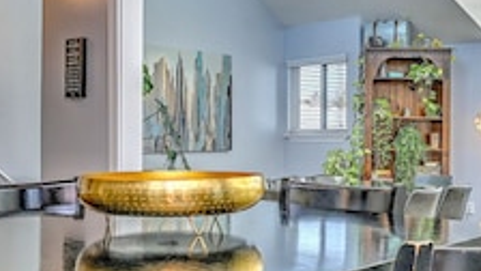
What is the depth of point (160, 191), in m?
1.20
